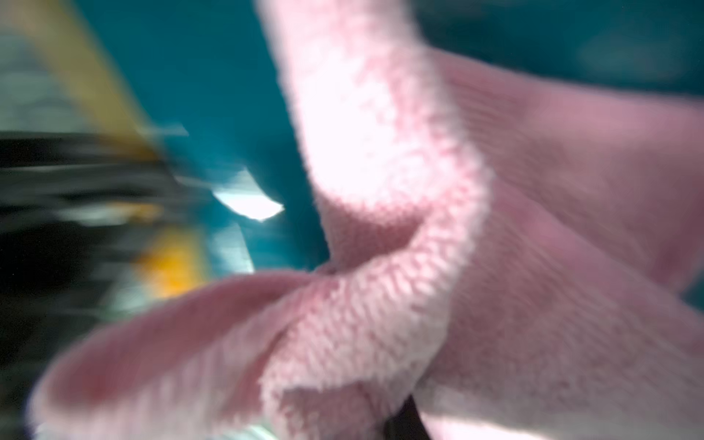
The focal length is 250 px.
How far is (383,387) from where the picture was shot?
0.064 meters

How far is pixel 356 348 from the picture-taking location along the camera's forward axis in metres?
0.062

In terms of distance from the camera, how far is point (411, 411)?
0.063 metres

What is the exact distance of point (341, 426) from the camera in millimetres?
60

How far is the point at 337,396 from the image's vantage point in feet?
0.208

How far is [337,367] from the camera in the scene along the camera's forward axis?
0.204ft
